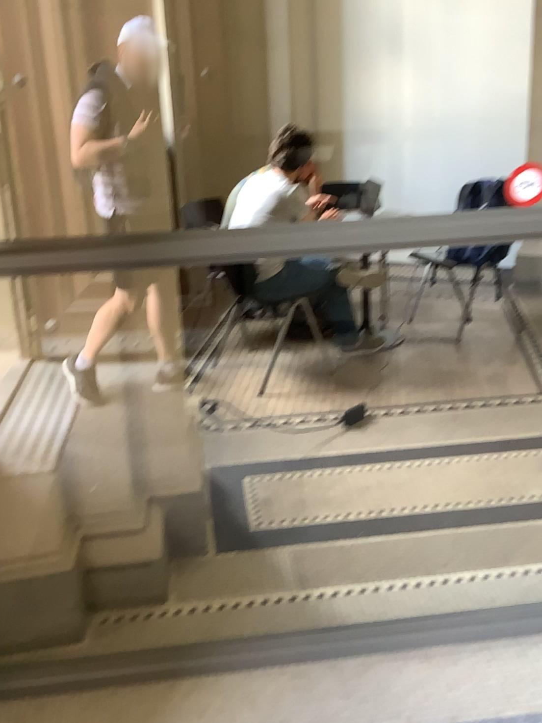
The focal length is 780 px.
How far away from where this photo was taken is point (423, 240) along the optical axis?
178 centimetres

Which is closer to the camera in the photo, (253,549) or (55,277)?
(55,277)

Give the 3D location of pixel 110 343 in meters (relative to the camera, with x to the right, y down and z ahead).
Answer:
(-0.47, -0.05, 2.33)

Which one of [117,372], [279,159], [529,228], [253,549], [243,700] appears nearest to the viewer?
[529,228]

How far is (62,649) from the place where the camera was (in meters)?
2.25

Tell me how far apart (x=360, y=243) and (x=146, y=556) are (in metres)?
1.21

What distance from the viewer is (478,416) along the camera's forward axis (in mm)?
3587

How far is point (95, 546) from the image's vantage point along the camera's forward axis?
237 centimetres

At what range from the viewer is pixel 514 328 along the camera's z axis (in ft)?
15.2

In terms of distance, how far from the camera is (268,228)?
5.84 feet

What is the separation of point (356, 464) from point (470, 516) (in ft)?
1.85

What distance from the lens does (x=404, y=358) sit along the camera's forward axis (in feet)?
14.1

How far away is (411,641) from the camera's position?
2.19 meters

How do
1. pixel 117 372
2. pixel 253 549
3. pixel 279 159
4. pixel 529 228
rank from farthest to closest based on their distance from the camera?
pixel 279 159 → pixel 253 549 → pixel 117 372 → pixel 529 228

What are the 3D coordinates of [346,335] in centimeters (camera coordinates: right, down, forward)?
(41, -14, 429)

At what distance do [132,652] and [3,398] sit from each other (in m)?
0.77

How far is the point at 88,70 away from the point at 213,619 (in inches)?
62.7

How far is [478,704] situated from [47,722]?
1069mm

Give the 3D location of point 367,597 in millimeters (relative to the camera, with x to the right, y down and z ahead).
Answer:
(292, 707, 2397)

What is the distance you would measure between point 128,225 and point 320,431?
1598 mm

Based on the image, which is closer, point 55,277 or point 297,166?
point 55,277

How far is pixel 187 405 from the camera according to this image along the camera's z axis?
3012 mm

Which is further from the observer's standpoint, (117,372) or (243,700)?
(117,372)
